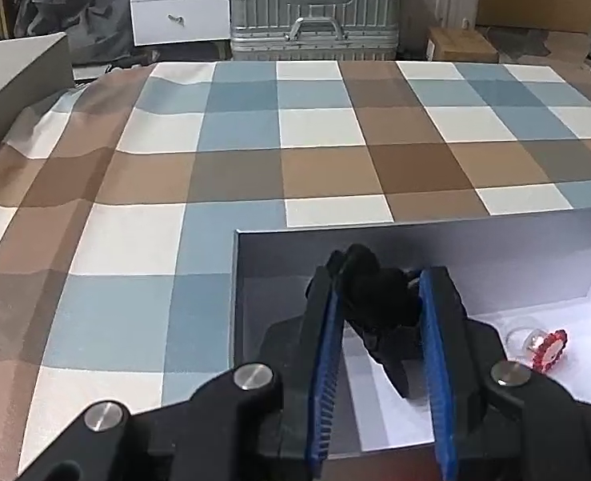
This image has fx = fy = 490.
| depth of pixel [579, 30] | 1940 mm. |
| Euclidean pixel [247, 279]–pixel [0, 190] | 231 mm. |
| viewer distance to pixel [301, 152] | 356 mm. |
